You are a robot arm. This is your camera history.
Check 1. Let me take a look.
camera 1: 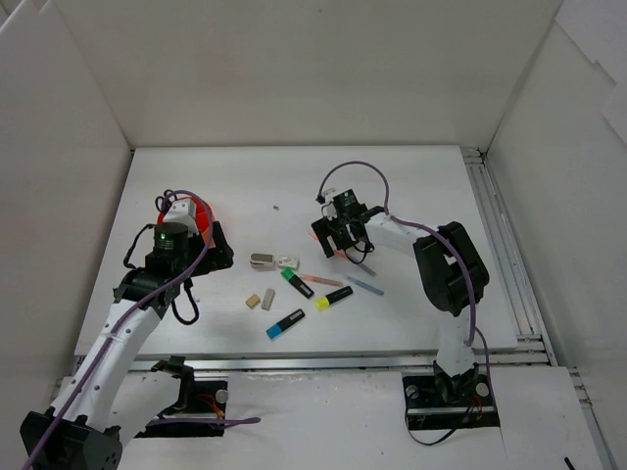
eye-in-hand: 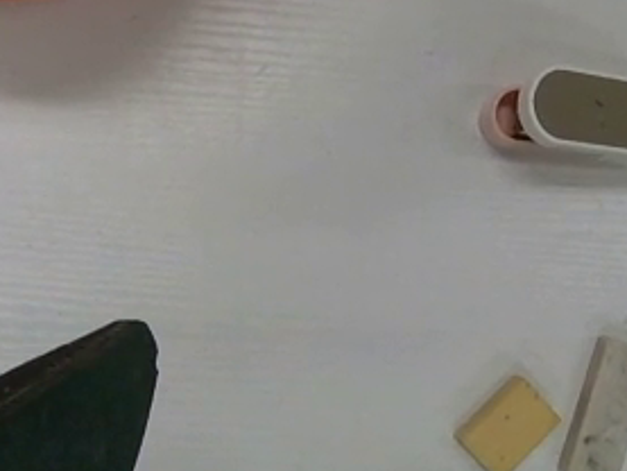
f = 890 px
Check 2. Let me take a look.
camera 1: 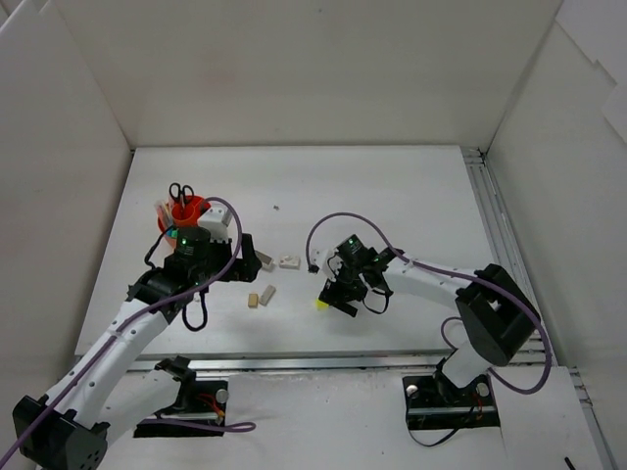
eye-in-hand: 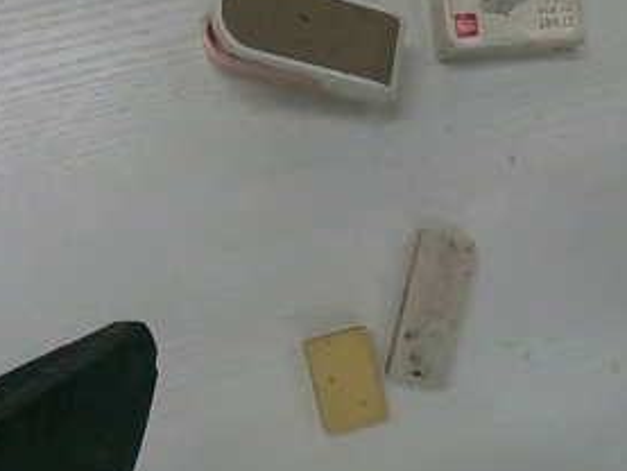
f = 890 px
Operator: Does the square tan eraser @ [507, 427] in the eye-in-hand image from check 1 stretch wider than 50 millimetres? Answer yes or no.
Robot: No
